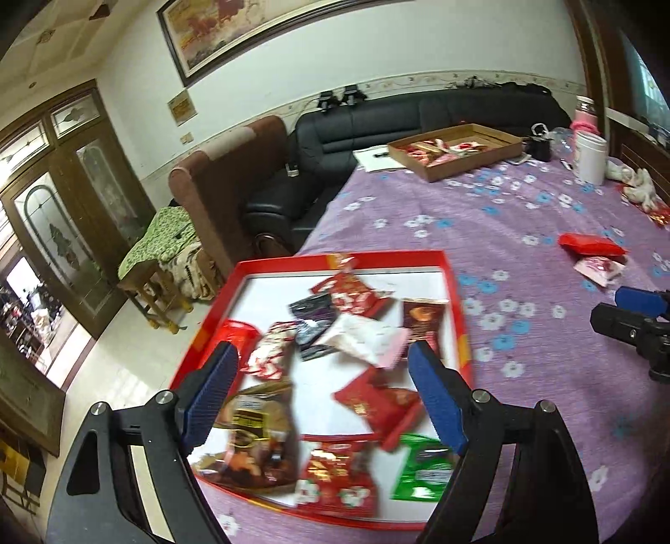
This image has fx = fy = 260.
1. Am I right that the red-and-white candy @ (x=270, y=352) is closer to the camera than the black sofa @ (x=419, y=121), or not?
Yep.
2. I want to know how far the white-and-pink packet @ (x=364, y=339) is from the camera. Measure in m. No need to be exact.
0.19 metres.
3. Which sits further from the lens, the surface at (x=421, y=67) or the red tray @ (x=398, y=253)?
The surface at (x=421, y=67).
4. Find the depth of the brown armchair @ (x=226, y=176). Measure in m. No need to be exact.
1.21 metres.
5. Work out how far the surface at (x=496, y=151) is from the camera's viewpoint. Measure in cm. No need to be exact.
42 centimetres.
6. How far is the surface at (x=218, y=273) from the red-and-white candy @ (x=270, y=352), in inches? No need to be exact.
54 inches.
